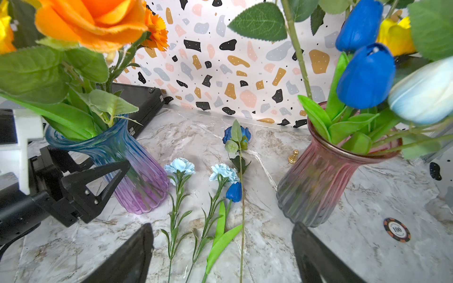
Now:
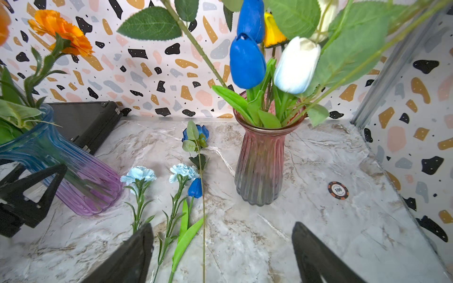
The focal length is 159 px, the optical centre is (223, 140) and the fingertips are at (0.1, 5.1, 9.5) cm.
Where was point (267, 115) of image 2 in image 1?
[367, 140]
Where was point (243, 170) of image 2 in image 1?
[293, 185]
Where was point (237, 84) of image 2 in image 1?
[346, 101]
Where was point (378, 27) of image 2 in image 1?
out of view
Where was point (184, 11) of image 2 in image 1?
[294, 10]
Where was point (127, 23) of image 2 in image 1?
[239, 18]
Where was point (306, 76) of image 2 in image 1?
[449, 106]
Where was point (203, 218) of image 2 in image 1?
[241, 226]
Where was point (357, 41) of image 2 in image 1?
out of view
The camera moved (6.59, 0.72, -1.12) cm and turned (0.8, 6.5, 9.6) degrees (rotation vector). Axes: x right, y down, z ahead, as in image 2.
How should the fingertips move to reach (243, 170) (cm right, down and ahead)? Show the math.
Same point in image 1: (293, 185)
Lens distortion: small
Corrected for the turn = (293, 185) rotated by (-0.8, -6.5, -9.6) degrees = (279, 175)
Parallax in x = 279 − 243 = 36 px
Pixels from centre = 279 − 223 = 56 px
Depth = (focal length × move right − pixels from centre × move ahead) ÷ parallax = (159 × 6.59 − 56 × (-1.12)) ÷ 36 = (1047.81 − (-62.72)) ÷ 36 = 1110.53 ÷ 36 = 30.8 cm
Right of the camera ≈ 3.8 cm
Down from the camera ≈ 5.4 cm
From the fingertips = (right, down, depth) − fingertips = (3.8, 5.4, 30.8) − (0.1, 5.1, 9.5) = (3.7, 0.3, 21.3) cm
Would closing now pinch that exact spot? no
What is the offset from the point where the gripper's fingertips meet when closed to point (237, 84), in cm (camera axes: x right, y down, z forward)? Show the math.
Same point in image 1: (346, 101)
Lens distortion: small
Corrected for the turn = (346, 101) rotated by (-0.8, -6.5, -9.6) degrees = (312, 89)
Parallax in x = 312 − 237 = 75 px
Pixels from centre = 312 − 223 = 89 px
Depth = (focal length × move right − pixels from centre × move ahead) ÷ parallax = (159 × 6.59 − 89 × (-1.12)) ÷ 75 = (1047.81 − (-99.68)) ÷ 75 = 1147.49 ÷ 75 = 15.3 cm
Right of the camera ≈ 1.4 cm
Down from the camera ≈ -5.1 cm
From the fingertips = (right, down, depth) − fingertips = (1.4, -5.1, 15.3) − (0.1, 5.1, 9.5) = (1.3, -10.2, 5.8) cm
Would closing now pinch that exact spot? no
